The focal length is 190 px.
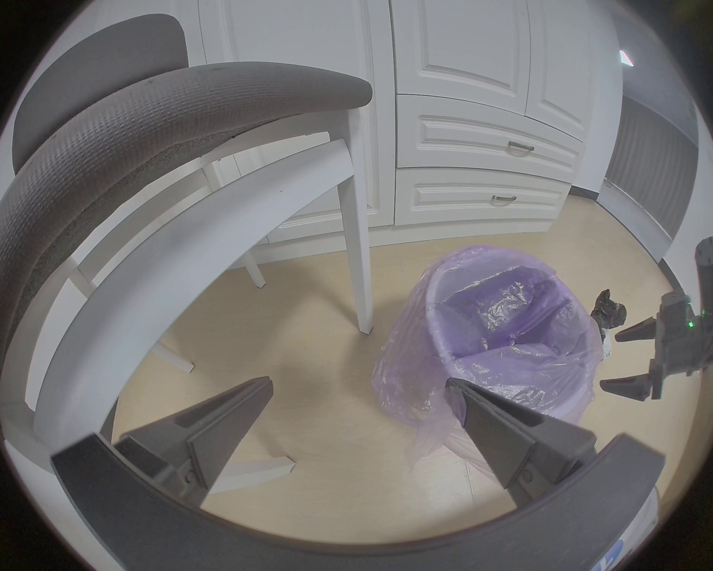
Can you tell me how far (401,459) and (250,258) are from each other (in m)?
0.594

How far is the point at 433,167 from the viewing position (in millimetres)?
451

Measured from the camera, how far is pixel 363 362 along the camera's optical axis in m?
0.399

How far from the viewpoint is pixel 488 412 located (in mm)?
56

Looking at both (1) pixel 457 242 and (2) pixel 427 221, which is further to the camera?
(1) pixel 457 242

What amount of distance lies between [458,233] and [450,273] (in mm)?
530

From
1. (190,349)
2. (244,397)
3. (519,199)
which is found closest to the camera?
(244,397)

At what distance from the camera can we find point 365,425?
312 mm

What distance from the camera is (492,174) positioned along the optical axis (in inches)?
18.26

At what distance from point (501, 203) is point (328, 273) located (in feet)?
2.122

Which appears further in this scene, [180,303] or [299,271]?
[299,271]

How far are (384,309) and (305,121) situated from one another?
1.375ft

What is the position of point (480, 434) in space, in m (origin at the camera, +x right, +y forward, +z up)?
(0.053, 0.060, -0.064)

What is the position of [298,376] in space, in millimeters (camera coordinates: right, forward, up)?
(-126, 386, -197)

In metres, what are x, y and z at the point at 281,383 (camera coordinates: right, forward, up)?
(-0.162, 0.377, -0.213)

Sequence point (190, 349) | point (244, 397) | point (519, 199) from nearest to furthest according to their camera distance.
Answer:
point (244, 397) → point (190, 349) → point (519, 199)

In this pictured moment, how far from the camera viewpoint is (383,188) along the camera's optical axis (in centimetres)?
49.1

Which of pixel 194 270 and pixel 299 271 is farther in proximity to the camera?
pixel 299 271

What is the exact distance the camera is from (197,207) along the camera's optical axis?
65 millimetres

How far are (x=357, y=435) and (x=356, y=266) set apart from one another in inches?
12.03

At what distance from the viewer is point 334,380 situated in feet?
1.236

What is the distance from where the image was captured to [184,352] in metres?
0.431

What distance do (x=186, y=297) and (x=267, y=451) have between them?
0.388 m
